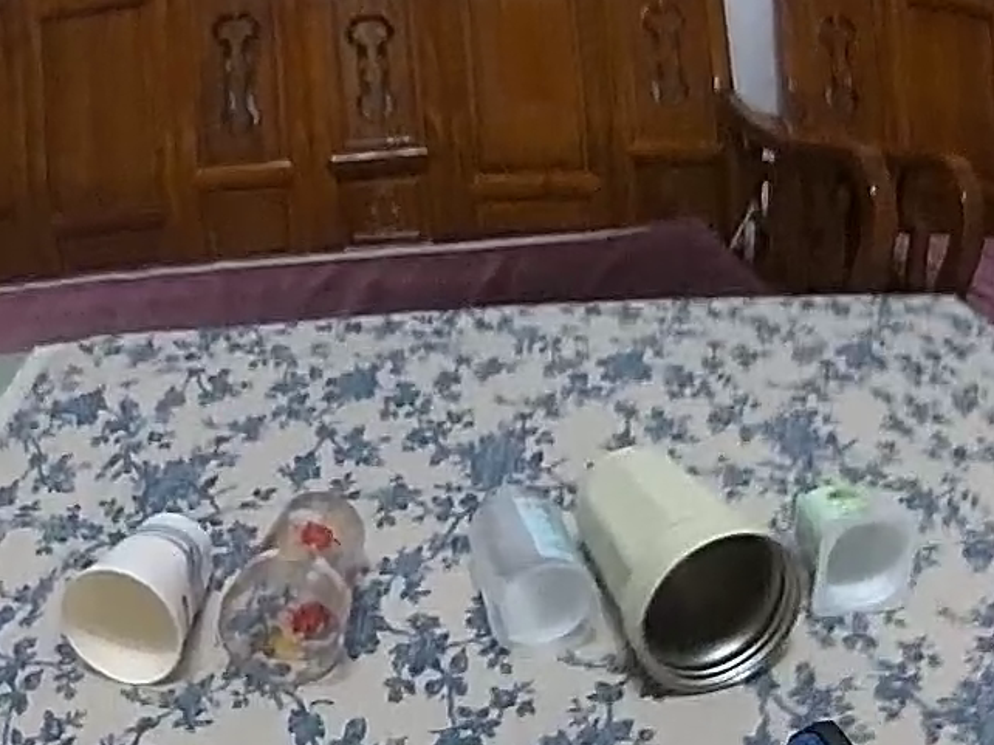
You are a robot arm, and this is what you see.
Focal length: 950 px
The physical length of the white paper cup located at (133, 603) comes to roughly 94 millimeters.
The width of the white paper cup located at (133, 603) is 66 millimeters.
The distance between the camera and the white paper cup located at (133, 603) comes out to 471 millimeters.
